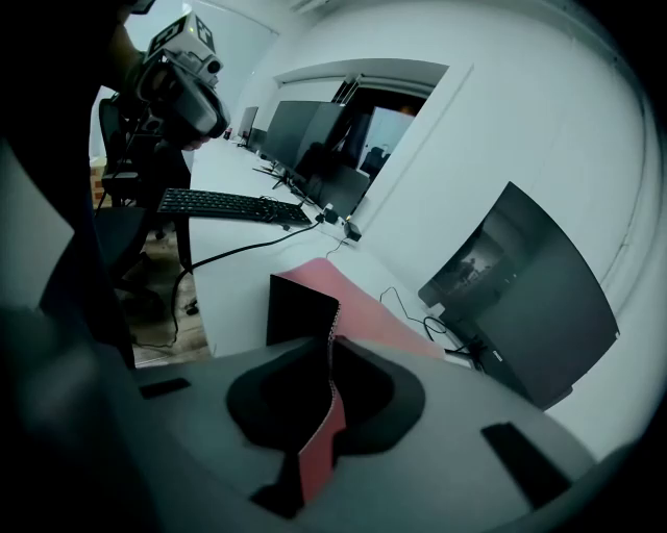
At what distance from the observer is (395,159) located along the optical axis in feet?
2.01

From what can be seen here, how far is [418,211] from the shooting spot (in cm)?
59.8

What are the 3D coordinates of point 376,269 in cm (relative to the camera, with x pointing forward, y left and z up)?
(57.7, -16.5, -2.8)

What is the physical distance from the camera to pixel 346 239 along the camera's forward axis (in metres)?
0.61

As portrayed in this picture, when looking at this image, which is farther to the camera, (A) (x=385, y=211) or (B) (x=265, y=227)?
(A) (x=385, y=211)

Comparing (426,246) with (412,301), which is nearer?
(412,301)

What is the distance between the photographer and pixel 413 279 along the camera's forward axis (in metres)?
0.63

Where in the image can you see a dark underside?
[297, 312]

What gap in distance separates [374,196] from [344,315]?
598 millimetres

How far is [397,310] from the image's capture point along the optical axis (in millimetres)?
425

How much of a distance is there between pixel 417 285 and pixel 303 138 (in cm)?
83.8

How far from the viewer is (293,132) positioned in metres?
0.67

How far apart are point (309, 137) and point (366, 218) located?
18.15 inches

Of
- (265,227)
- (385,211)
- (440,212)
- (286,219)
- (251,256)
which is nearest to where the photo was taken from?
(251,256)

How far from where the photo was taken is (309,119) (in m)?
0.59

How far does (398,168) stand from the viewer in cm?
61.2

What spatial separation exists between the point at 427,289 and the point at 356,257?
281mm

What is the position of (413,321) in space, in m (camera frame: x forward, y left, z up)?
(0.421, -0.238, -0.176)
